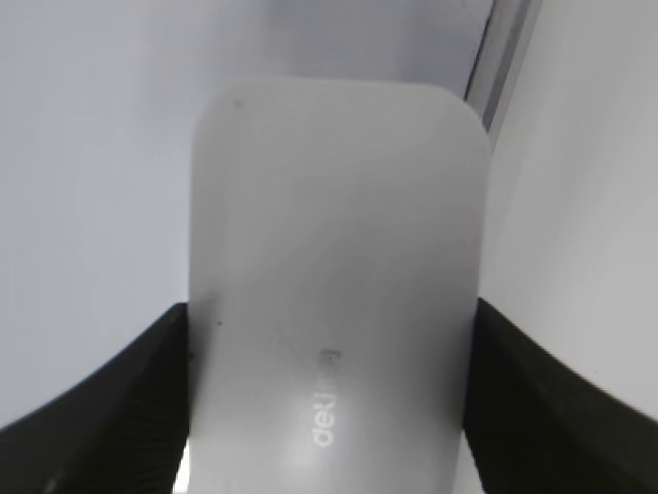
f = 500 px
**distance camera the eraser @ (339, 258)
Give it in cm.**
10.2cm

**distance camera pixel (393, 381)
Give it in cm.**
10.5cm

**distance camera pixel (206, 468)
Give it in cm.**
10.8cm

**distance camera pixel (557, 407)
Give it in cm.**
7.6cm

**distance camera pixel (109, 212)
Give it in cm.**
20.9cm

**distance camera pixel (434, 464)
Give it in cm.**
10.8cm

